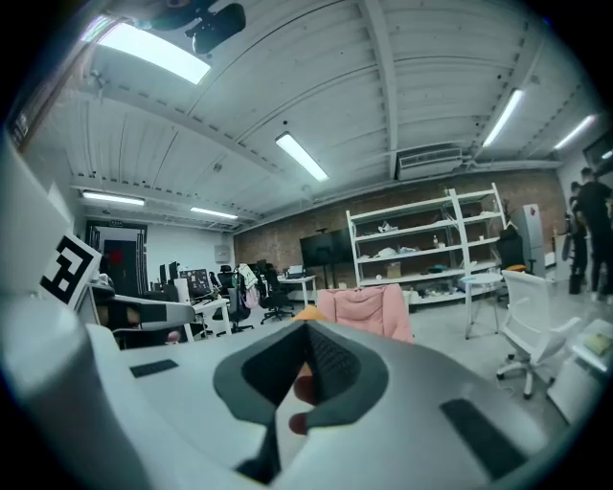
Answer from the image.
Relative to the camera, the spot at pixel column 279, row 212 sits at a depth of 4325 millimeters.
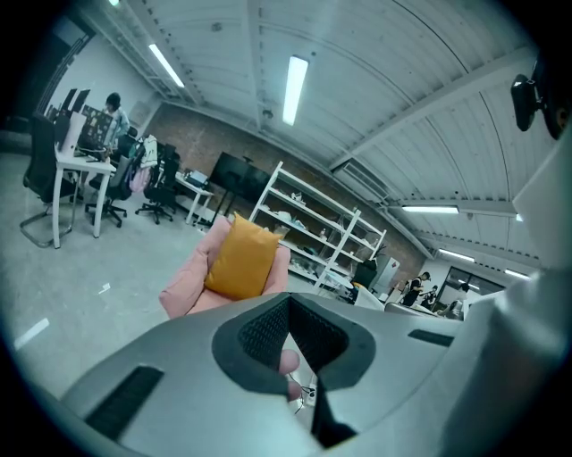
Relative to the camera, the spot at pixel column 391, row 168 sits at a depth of 2133 millimeters.
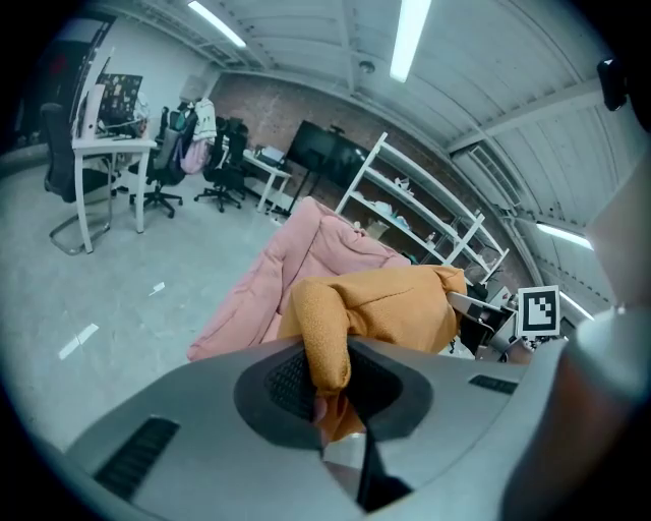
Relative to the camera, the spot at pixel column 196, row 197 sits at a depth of 1638 millimeters.
